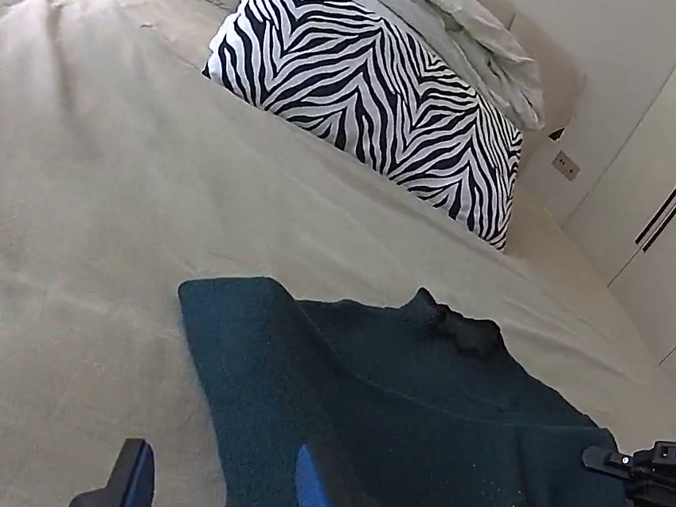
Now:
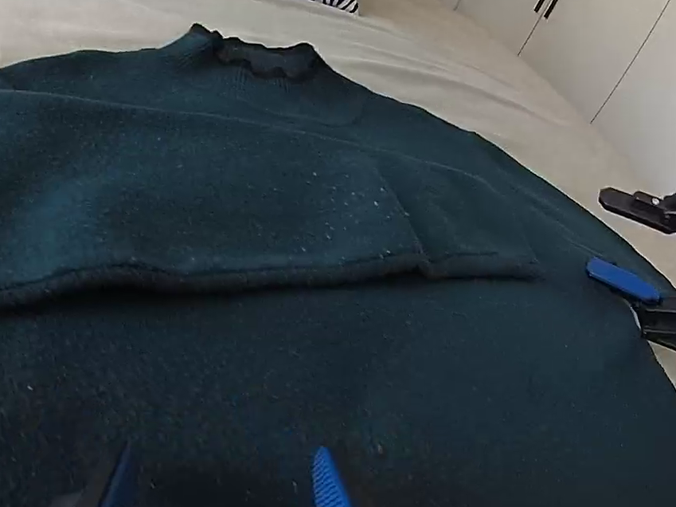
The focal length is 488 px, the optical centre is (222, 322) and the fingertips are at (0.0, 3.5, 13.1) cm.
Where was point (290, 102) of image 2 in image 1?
[478, 384]
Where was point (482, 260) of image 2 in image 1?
out of view
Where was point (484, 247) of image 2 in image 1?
out of view
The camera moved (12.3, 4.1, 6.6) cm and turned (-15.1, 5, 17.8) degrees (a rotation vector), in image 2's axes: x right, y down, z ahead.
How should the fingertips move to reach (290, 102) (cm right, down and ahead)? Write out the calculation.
Same point in image 1: (478, 384)
Lens distortion: too large to triangulate
Estimated depth: about 30.5 cm
Right of the camera: about 4.6 cm
Down from the camera: about -14.9 cm
Offset = (right, down, depth) - fingertips = (4.6, -14.9, 30.5) - (0.0, 3.5, 13.1) = (4.6, -18.4, 17.4) cm
Would the fingertips close on that exact spot? no
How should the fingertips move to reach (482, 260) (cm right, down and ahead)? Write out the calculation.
Same point in image 1: out of view, so can't triangulate
Estimated depth: about 24.5 cm
Right of the camera: about 14.6 cm
Down from the camera: about -3.5 cm
Offset = (right, down, depth) - fingertips = (14.6, -3.5, 24.5) - (0.0, 3.5, 13.1) = (14.6, -7.0, 11.4) cm
Would the fingertips close on that exact spot? no
